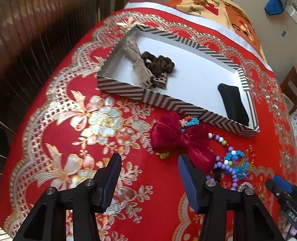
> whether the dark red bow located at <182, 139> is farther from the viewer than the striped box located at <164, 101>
No.
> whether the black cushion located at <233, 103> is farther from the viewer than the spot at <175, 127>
Yes.
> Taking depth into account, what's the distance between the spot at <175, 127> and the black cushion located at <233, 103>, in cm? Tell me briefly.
distance from the spot at <175, 127> to the black cushion located at <233, 103> is roughly 15.9 cm
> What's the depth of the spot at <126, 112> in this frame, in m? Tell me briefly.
The camera is separated from the spot at <126, 112> by 0.218 m.
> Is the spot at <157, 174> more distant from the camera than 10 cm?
Yes.
